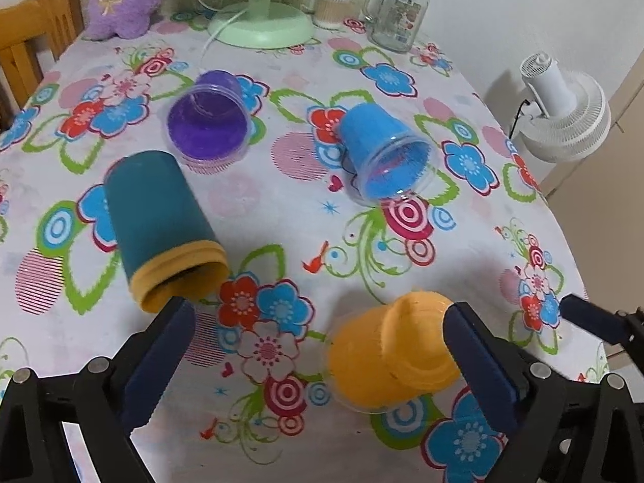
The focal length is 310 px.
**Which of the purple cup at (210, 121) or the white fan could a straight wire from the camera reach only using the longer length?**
the white fan

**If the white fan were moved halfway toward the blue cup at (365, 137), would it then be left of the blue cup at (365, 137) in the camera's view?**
no

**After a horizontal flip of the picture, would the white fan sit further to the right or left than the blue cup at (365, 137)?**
left

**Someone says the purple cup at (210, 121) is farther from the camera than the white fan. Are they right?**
no

